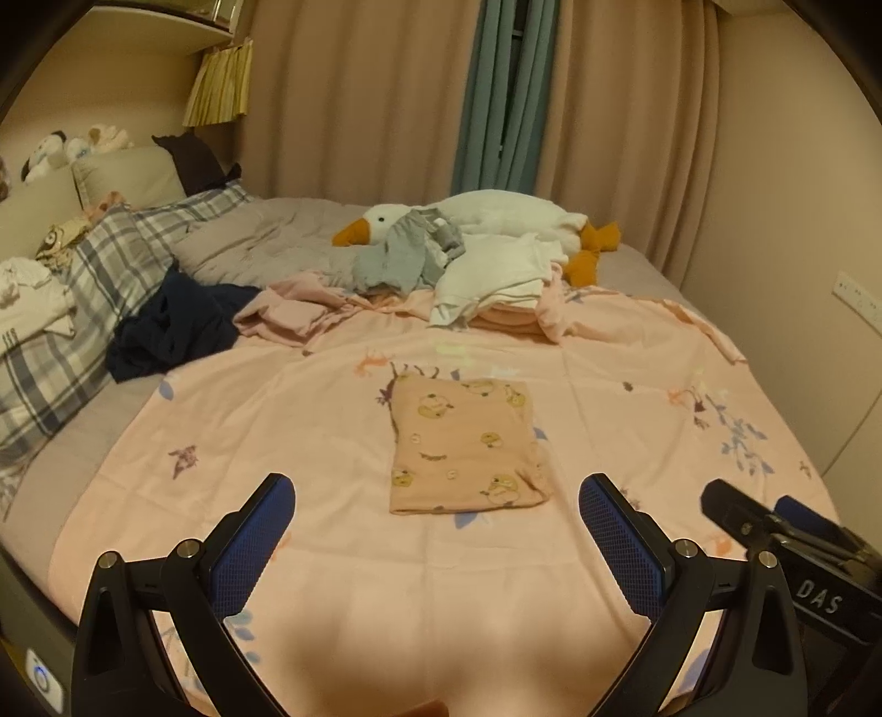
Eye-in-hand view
Comparing how far the pink bedspread seen at (372, 611) and the plush goose seen at (503, 212) are from the camera, the nearer is the pink bedspread.
The peach garment seen at (467, 451) is roughly 18.4 cm across.
From the viewpoint of this photo, the peach garment seen at (467, 451) is 41.2 cm away.
